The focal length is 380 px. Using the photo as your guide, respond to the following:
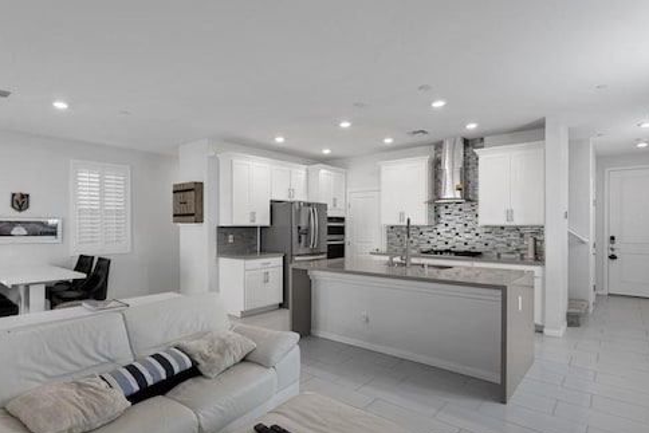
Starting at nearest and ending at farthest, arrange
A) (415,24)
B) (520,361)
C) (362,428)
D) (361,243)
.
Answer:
(362,428)
(415,24)
(520,361)
(361,243)

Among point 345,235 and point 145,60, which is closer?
point 145,60

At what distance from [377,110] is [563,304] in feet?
11.6

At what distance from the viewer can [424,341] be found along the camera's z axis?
12.6 feet

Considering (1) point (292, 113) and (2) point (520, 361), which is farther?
(1) point (292, 113)

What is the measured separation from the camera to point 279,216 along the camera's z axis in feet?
21.0

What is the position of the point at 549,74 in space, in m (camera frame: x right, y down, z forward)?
(1.96, -1.25, 3.64)

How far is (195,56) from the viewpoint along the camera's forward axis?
10.0ft

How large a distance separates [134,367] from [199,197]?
13.1 feet

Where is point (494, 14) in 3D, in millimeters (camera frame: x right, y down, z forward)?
(1057, -1277, 2593)

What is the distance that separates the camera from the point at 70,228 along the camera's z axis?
567 centimetres

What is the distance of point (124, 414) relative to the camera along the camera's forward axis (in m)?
1.78

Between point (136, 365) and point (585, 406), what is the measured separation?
10.5ft

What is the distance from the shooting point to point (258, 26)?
2622mm

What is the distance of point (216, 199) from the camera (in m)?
5.88

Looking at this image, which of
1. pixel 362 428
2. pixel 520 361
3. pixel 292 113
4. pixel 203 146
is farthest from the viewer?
pixel 203 146

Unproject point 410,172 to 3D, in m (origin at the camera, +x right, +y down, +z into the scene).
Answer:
(1.40, -0.73, 6.57)

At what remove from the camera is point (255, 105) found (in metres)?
4.28

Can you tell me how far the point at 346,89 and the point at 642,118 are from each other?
393 cm

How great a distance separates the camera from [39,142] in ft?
17.7

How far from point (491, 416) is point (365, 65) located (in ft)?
9.46

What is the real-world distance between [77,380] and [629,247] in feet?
29.8

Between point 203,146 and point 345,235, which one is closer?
point 203,146
